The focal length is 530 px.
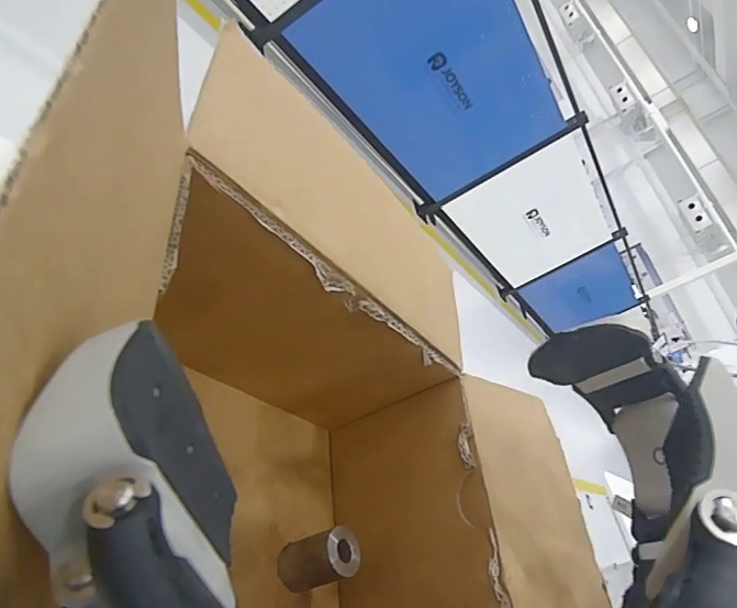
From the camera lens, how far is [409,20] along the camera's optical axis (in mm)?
2350

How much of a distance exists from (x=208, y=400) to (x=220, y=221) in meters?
0.17

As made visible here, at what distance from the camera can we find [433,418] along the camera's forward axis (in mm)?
458

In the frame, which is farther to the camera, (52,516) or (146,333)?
(146,333)

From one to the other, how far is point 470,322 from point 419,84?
1.47m

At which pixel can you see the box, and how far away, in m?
[288,304], 0.380 m

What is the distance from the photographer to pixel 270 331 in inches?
15.84

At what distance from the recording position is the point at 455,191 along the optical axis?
10.699 ft

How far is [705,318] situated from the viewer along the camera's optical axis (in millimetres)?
5884

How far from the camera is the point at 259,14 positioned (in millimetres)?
2279

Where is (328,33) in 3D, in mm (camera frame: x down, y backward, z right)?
(-1181, -2372, -170)

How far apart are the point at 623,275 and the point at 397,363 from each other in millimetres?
4347

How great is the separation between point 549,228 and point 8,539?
3854 millimetres

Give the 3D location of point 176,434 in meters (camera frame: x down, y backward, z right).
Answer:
(0.024, -0.100, -0.035)

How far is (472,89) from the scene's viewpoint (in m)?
2.67

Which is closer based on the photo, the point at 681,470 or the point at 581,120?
the point at 681,470

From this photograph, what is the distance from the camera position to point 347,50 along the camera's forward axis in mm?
2443

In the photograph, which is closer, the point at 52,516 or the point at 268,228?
the point at 52,516
